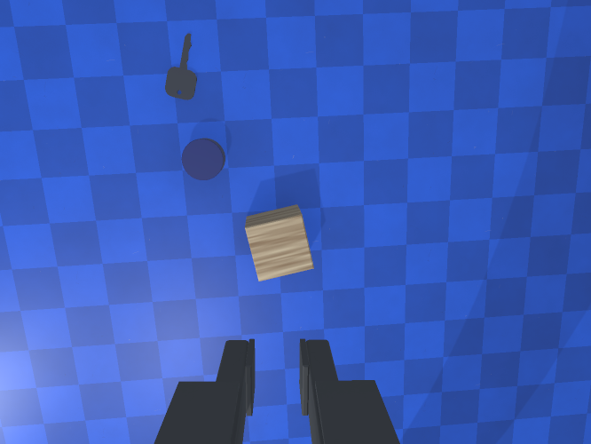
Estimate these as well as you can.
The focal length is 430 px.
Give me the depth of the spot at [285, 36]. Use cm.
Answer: 38.8
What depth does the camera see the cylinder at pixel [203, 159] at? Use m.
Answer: 0.381
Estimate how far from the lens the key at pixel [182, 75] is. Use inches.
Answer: 15.1
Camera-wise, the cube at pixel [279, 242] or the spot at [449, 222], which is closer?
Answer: cube at pixel [279, 242]
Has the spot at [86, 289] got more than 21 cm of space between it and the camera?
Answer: Yes
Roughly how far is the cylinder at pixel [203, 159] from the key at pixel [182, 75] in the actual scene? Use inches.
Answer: 3.1
